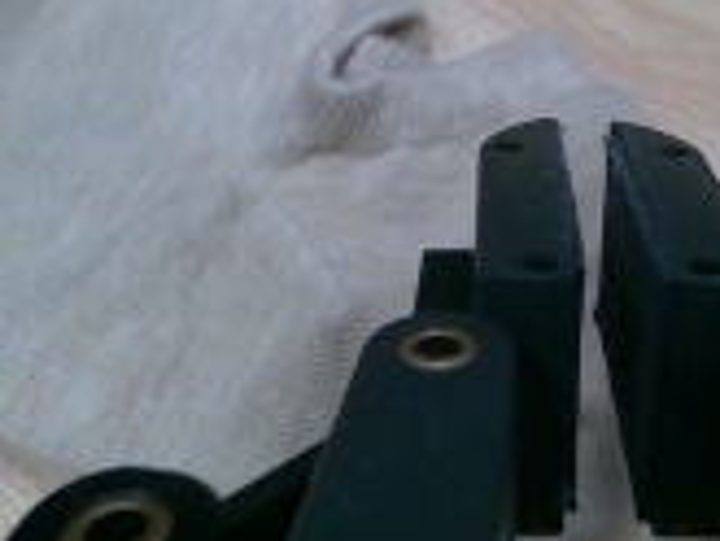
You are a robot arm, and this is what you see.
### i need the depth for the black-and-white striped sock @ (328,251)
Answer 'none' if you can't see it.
none

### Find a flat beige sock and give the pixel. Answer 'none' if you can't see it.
(15,189)

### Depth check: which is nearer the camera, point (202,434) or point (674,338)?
Point (674,338) is nearer the lens.

